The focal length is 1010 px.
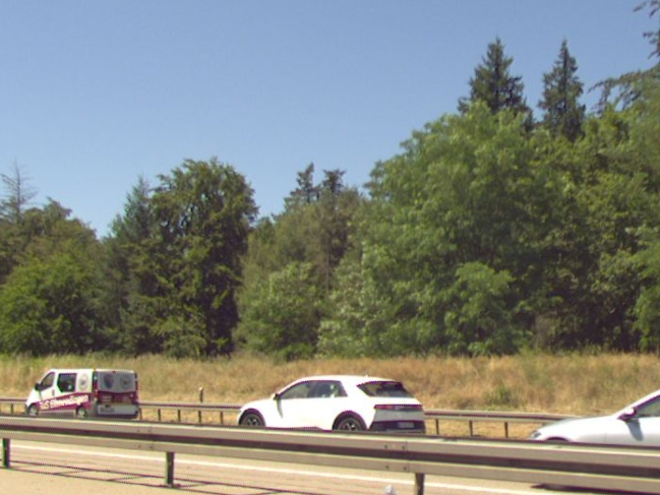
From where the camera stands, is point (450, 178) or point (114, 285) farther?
point (114, 285)

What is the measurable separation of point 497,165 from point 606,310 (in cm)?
897

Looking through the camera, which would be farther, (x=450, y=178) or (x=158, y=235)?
(x=158, y=235)

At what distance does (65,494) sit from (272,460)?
3.04 m

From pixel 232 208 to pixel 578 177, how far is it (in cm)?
3562

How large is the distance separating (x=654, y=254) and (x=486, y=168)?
7.91 m

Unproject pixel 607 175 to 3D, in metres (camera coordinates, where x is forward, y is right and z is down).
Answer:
(47.13, 12.91, -3.24)

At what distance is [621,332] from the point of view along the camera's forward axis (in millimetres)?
47021

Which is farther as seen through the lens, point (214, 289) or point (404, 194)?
point (214, 289)

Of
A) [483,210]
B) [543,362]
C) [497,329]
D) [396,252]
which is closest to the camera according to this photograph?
[543,362]

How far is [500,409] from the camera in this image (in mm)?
18556

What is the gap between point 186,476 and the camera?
14859 millimetres

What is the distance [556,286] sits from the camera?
4722 cm

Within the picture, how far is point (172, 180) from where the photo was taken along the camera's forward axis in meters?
79.8

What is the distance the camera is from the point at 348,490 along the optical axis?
1286cm

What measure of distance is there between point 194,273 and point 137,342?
676cm

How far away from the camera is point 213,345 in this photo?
74.4 meters

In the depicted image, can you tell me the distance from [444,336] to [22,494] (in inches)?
1272

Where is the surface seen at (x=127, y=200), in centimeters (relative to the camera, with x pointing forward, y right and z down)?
(7917, -1539, -336)

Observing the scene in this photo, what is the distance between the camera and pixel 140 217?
79.2 meters

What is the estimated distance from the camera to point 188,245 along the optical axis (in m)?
75.9

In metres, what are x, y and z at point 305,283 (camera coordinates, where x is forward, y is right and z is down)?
(66.33, -1.56, 2.32)

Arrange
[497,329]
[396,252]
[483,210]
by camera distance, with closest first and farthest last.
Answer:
1. [497,329]
2. [483,210]
3. [396,252]
